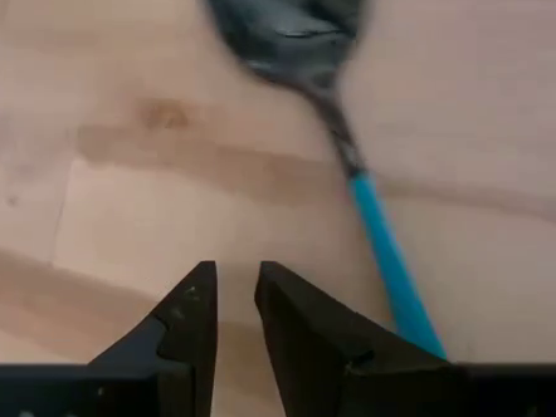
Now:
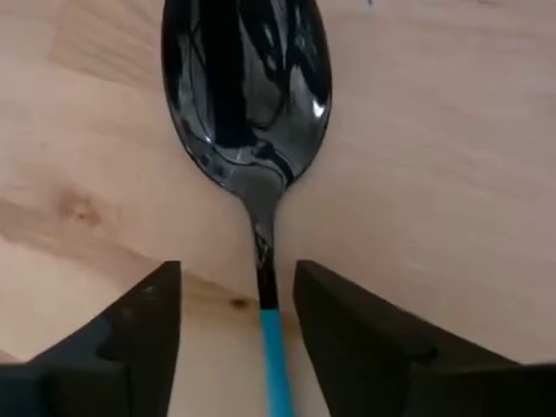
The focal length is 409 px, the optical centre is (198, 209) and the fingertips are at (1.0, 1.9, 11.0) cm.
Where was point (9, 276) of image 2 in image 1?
[98, 201]
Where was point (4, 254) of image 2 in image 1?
[91, 179]
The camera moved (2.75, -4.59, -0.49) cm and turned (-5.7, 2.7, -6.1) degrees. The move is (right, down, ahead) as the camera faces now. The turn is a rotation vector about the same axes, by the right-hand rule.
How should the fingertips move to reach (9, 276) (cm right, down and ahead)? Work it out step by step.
Same point in image 1: (98, 201)
Lens distortion: small
Without the rotation = (98, 201) rotated by (5.7, -2.7, 6.1) degrees = (80, 148)
Parallax in y = 148 - 276 = -128 px
Pixels from centre = 148 - 209 = -61 px
Depth = (focal length * move down - pixels from centre * move ahead) / parallax = (409 * (-4.59) - (-61) * (-0.49)) / (-128) = (-1877.31 - 29.89) / (-128) = -1907.2 / (-128) = 14.9 cm
Right of the camera = (x - centre x) * depth / focal length = (9 - 198) * 14.9 / 409 = -6.9 cm
Down from the camera = (y - centre y) * depth / focal length = (276 - 209) * 14.9 / 409 = 2.4 cm
Offset = (right, down, depth) - fingertips = (-6.9, 2.4, 14.9) - (1.0, 1.9, 11.0) = (-7.9, 0.5, 3.9) cm
Between the fingers? no
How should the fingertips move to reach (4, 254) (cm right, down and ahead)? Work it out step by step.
Same point in image 1: (91, 179)
Lens distortion: small
Without the rotation = (91, 179) rotated by (5.7, -2.7, 6.1) degrees = (75, 124)
Parallax in y = 124 - 254 = -130 px
Pixels from centre = 124 - 209 = -85 px
Depth = (focal length * move down - pixels from centre * move ahead) / parallax = (409 * (-4.59) - (-85) * (-0.49)) / (-130) = (-1877.31 - 41.65) / (-130) = -1918.96 / (-130) = 14.8 cm
Right of the camera = (x - centre x) * depth / focal length = (4 - 198) * 14.8 / 409 = -7.0 cm
Down from the camera = (y - centre y) * depth / focal length = (254 - 209) * 14.8 / 409 = 1.6 cm
Offset = (right, down, depth) - fingertips = (-7.0, 1.6, 14.8) - (1.0, 1.9, 11.0) = (-8.0, -0.3, 3.8) cm
Between the fingers? no
